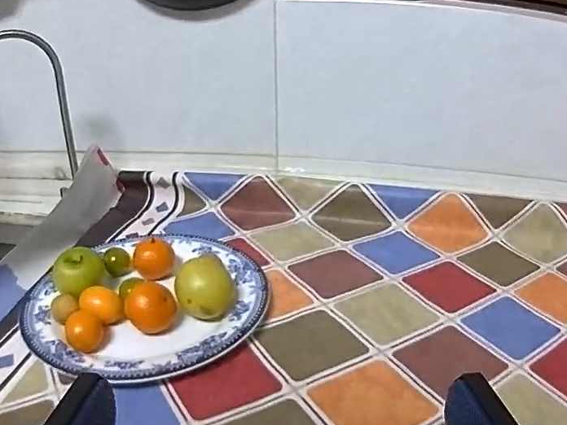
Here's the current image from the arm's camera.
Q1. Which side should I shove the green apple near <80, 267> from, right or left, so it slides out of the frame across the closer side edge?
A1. Right

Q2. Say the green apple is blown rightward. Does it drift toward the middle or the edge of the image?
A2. The middle

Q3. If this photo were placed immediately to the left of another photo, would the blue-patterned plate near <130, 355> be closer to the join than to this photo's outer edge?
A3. No

